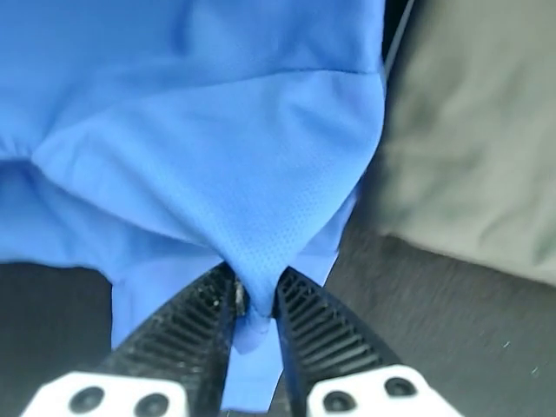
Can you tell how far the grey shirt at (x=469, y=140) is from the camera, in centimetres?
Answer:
~18.4 centimetres
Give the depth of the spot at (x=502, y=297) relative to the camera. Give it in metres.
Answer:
~0.238 metres
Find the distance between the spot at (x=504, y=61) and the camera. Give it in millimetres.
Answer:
~184 millimetres
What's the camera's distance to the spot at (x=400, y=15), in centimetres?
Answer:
~19.1 centimetres
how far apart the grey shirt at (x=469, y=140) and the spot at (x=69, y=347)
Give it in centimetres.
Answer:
~25.5 centimetres
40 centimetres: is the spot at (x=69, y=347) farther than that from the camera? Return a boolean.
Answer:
false
